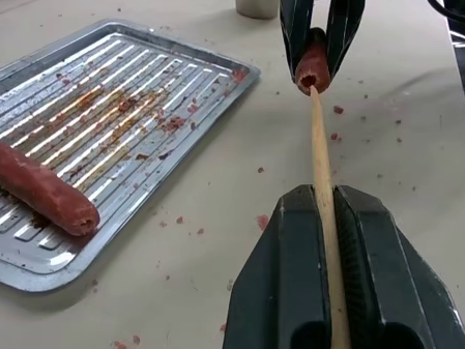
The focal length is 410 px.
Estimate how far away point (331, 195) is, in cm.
10.0
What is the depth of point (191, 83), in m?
0.302
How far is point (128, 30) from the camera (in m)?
0.348
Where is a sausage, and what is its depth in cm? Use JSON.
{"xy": [29, 180], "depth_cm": 18.3}
